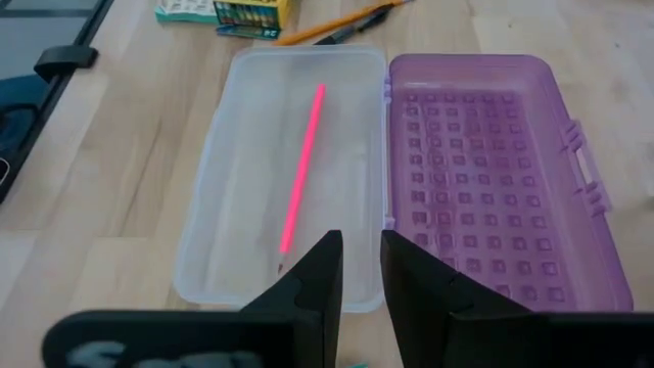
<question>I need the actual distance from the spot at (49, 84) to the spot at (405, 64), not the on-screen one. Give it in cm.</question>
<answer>35.7</answer>
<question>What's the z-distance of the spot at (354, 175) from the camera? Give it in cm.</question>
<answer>26.5</answer>
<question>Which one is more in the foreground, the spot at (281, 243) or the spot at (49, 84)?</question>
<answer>spot at (281, 243)</answer>
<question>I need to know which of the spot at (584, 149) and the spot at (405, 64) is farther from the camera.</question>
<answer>spot at (405, 64)</answer>
